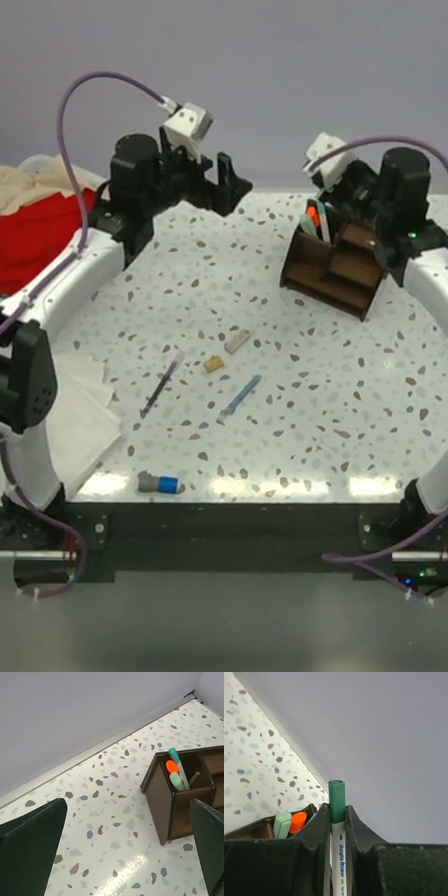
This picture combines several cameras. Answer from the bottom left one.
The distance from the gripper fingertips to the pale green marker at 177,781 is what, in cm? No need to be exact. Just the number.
19
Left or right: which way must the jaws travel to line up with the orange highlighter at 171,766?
right
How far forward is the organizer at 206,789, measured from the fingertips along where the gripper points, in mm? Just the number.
133
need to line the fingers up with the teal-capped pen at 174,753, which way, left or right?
right
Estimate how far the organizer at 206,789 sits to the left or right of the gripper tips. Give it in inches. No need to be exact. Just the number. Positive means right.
5
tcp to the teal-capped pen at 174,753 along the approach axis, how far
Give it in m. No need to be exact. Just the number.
0.18
